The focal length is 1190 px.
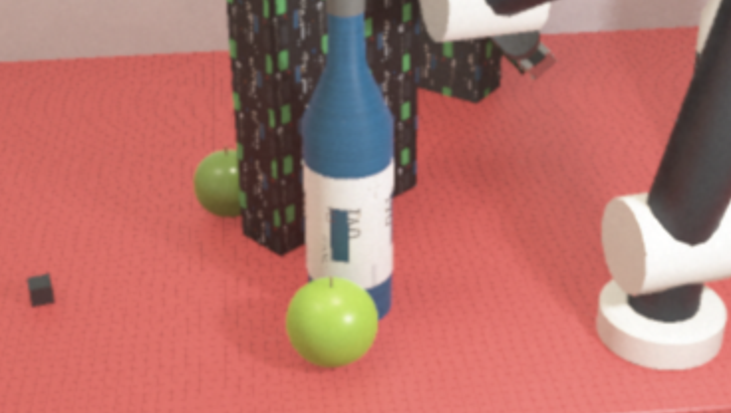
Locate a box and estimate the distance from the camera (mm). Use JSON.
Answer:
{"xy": [294, 44], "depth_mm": 1057}

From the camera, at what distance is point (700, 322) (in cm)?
99.7

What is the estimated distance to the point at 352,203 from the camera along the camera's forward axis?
98.7 cm

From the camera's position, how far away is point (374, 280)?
1.035 metres

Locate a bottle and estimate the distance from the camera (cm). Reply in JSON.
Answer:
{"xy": [348, 159], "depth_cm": 96.6}

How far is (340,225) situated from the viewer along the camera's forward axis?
998 millimetres

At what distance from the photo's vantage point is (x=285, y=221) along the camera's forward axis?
3.722 ft

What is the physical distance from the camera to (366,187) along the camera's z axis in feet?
3.224

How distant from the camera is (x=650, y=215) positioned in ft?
3.118

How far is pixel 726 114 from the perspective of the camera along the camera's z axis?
33.18 inches
